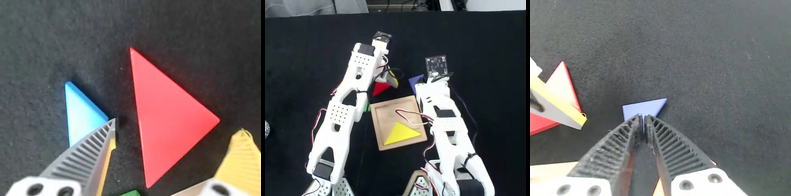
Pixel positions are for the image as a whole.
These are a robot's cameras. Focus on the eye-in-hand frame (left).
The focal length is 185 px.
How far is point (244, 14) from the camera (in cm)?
9.9
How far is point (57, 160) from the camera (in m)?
0.086
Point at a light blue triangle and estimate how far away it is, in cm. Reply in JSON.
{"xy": [82, 114], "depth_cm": 11.5}
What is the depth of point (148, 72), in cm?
10.6
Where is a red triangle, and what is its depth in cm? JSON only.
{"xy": [167, 118], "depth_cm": 11.4}
